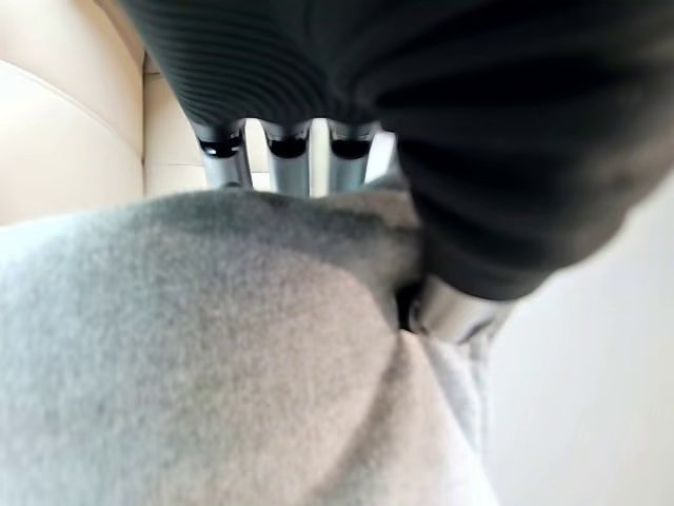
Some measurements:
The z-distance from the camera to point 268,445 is 0.08 m.
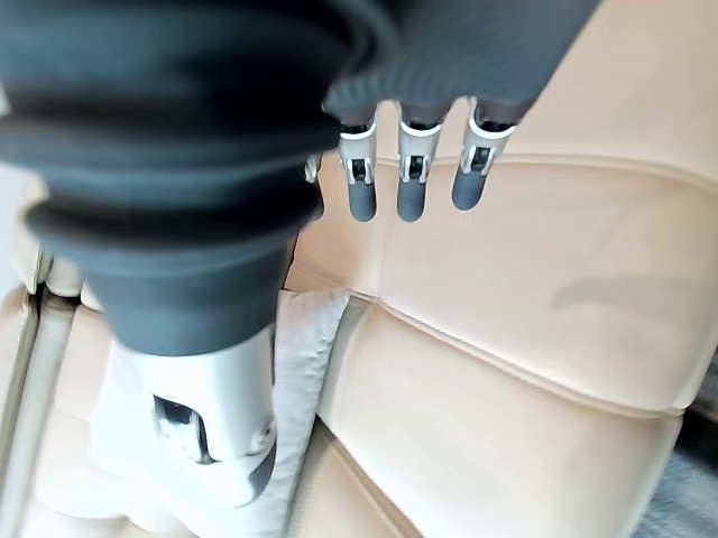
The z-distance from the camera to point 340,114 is 0.10 m.
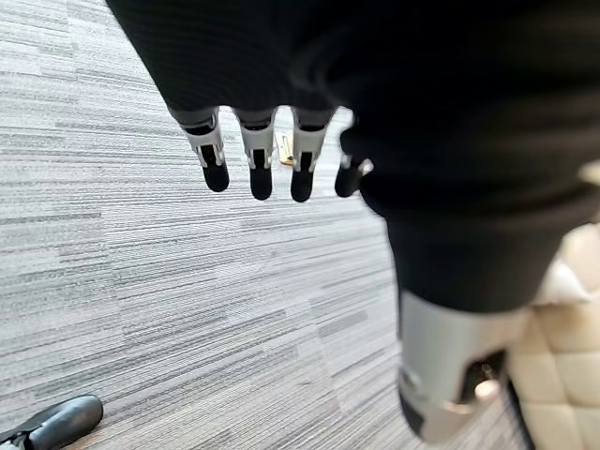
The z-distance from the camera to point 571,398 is 1.14 m.
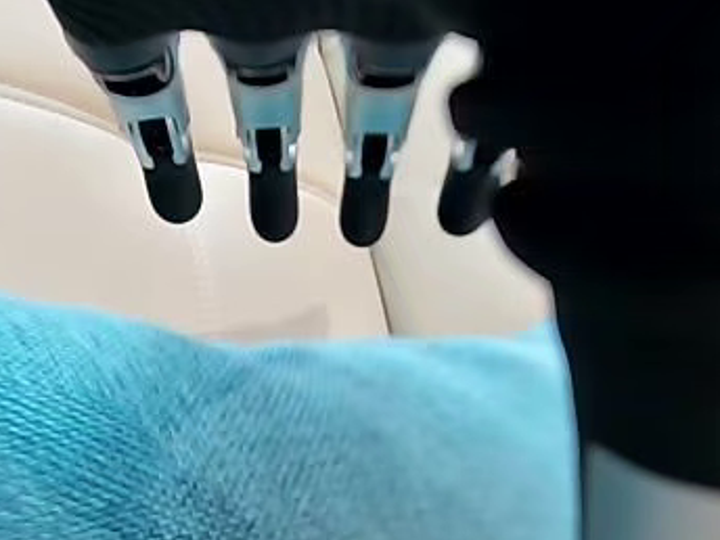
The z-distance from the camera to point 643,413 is 0.07 m.
